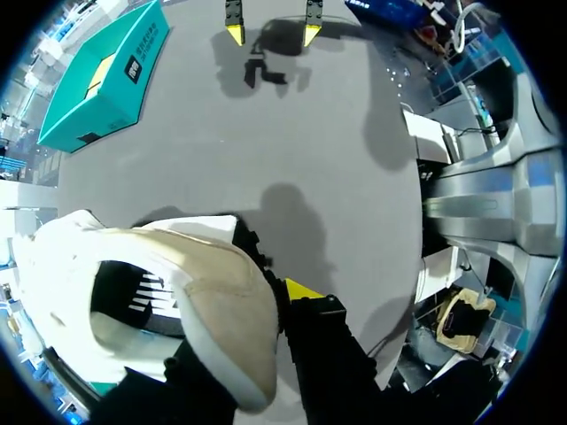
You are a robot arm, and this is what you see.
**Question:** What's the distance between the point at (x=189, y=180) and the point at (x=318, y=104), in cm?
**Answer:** 28.1

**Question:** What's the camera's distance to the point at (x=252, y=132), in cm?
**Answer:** 30.7

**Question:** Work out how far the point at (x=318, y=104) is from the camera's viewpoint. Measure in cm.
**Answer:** 31.8

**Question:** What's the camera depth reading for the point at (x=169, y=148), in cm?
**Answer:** 29.2

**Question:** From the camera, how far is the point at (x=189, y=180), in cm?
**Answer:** 29.6

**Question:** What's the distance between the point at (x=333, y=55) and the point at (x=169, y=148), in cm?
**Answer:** 42.8

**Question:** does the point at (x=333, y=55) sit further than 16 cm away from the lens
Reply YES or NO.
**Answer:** YES

